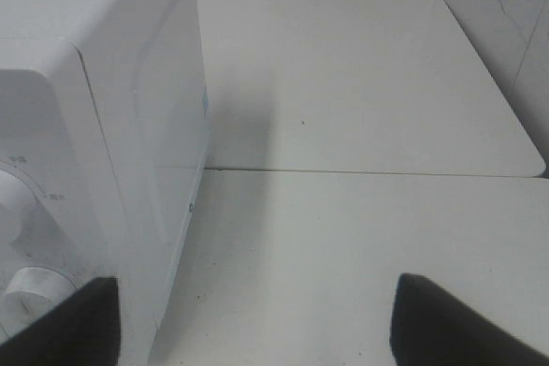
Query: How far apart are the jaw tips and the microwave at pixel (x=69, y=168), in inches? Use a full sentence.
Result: The gap from the gripper tips to the microwave at pixel (x=69, y=168) is around 5.6 in.
